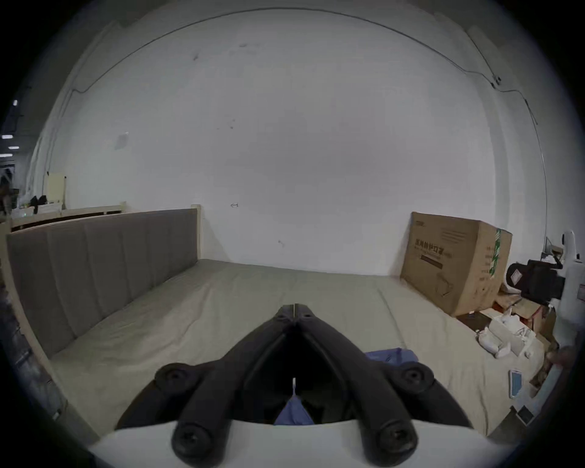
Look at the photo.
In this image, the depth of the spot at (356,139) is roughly 1018 millimetres.
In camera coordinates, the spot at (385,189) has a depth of 1071 millimetres.
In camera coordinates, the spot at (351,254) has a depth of 1144 millimetres.
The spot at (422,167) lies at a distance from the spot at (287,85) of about 1185 millimetres.
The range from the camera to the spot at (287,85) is 948 millimetres.
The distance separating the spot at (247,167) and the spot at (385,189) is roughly 950 millimetres.
